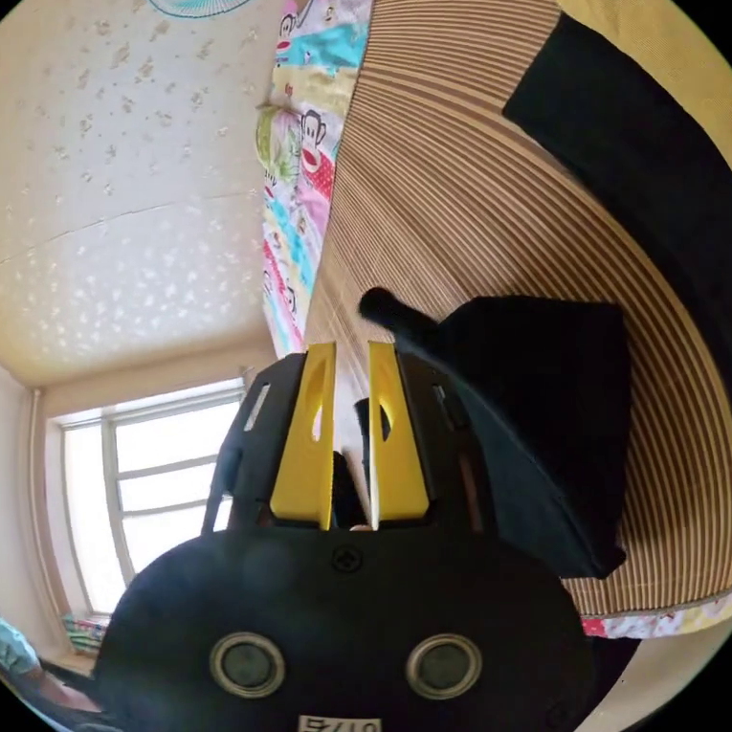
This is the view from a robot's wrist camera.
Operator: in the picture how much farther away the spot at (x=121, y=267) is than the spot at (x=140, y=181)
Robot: 25 cm
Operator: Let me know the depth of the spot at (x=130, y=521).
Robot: 121 cm
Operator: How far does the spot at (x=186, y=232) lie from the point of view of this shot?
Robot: 89 cm
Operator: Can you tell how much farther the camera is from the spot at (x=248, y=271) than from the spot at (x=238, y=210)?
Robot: 32 cm
